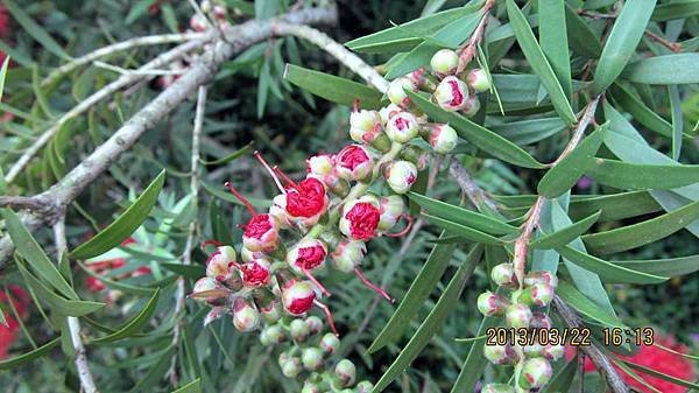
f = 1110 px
Give the true size of the bottlebrush flower near x=258, y=227 along its longest axis. I need it in cm. Digits only.

2.7

To grasp the pink flower bud near x=306, y=201, what opening width is needed in cm? Digits only.

1.5

how long is the narrow green leaf near x=478, y=134 actually, not in the image
I need it in cm. Digits only.

5.4

